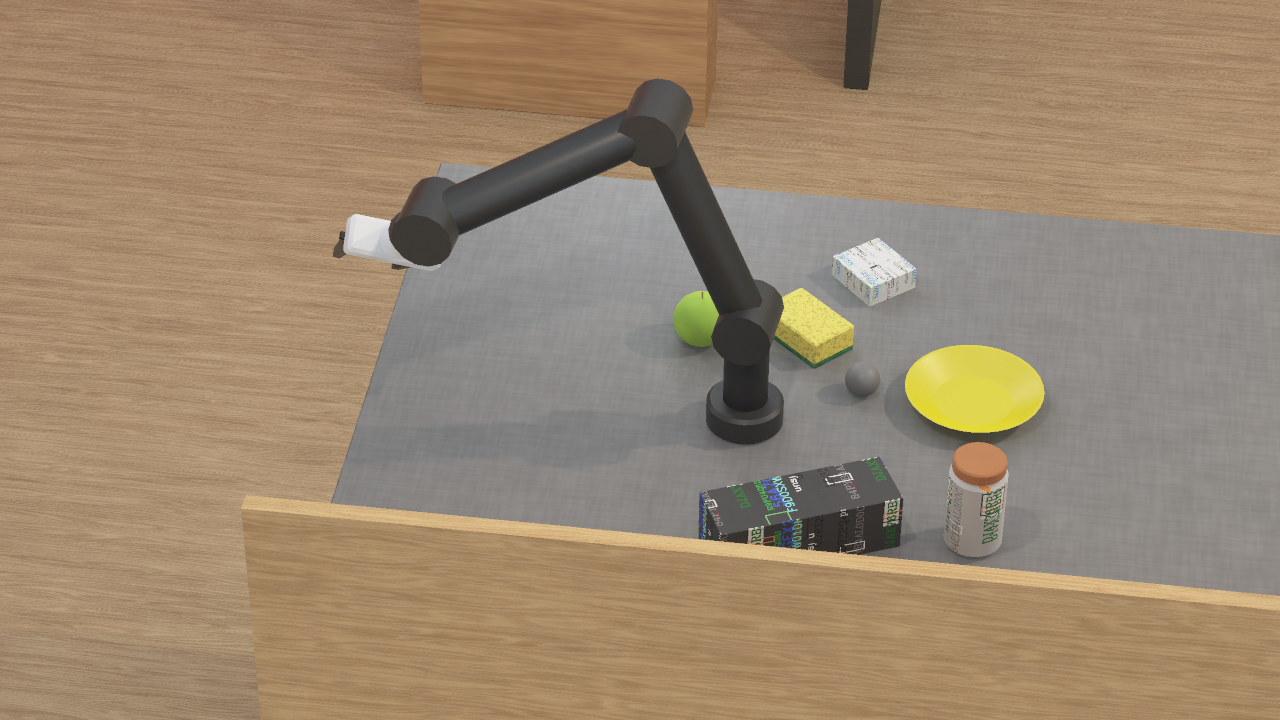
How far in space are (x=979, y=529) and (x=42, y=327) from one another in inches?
84.93

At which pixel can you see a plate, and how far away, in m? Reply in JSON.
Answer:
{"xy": [974, 388], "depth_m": 3.666}

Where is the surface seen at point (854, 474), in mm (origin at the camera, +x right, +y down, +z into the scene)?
(228, 122, 3449)

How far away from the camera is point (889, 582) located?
307.0 cm

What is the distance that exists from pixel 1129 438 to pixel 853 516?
0.381 meters

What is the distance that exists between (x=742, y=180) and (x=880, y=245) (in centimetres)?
162.5

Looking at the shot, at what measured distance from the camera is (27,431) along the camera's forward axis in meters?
4.922

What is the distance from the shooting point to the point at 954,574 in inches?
120.46

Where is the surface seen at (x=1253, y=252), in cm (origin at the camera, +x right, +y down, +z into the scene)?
(73.4, -12.9, 387.8)

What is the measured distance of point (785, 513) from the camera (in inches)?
133.81

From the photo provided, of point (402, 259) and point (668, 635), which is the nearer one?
point (668, 635)

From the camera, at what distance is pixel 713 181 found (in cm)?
544.4

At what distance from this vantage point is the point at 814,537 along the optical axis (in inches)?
134.46

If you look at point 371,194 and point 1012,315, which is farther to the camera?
point 371,194

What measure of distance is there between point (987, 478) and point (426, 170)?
2.252m

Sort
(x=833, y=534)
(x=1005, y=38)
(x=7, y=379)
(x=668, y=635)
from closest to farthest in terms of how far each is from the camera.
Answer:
(x=668, y=635)
(x=833, y=534)
(x=7, y=379)
(x=1005, y=38)

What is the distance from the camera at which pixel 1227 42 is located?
18.993 ft

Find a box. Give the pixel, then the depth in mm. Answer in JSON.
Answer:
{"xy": [809, 510], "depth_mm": 3403}

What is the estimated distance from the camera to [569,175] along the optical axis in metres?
3.381
